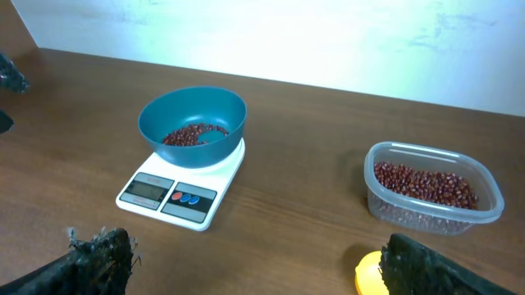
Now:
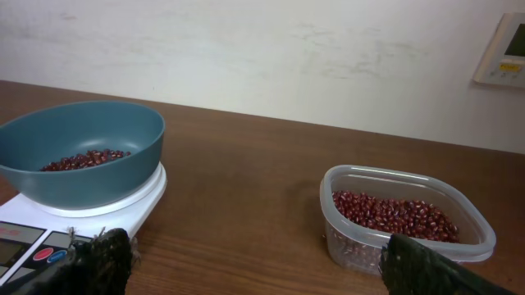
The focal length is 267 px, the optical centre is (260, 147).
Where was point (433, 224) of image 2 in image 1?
[458, 193]
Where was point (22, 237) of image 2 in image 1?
[162, 184]
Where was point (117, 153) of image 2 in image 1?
[209, 126]
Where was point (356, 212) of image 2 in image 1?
[393, 180]
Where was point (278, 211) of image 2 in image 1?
[330, 174]
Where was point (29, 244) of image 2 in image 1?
[167, 189]
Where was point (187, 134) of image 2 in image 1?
[255, 106]
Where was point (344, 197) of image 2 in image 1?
[384, 167]
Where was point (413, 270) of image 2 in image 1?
on the gripper
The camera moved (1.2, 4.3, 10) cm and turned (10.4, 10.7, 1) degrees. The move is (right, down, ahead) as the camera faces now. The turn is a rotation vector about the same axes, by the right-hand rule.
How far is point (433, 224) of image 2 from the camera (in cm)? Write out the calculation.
Match in image 1: (458, 193)
Lens distortion: small
Without the rotation = (458, 193) rotated by (-10.4, -10.7, -1) degrees = (397, 234)
Disparity in x = 397 - 433 = -36 px
Pixels from centre = 397 - 260 = 137 px
Depth = (focal length * move right - pixels from centre * move ahead) / disparity = (267 * 1.2 - 137 * 10) / (-36) = (320.4 - 1370) / (-36) = -1049.6 / (-36) = 29.2 cm
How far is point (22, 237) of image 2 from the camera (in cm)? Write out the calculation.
Match in image 1: (162, 184)
Lens distortion: small
Without the rotation = (162, 184) rotated by (-10.4, -10.7, -1) degrees = (95, 244)
Disparity in x = 95 - 22 = 73 px
Pixels from centre = 95 - 260 = -165 px
Depth = (focal length * move right - pixels from centre * move ahead) / disparity = (267 * 1.2 - (-165) * 10) / 73 = (320.4 - (-1650)) / 73 = 1970.4 / 73 = 27.0 cm
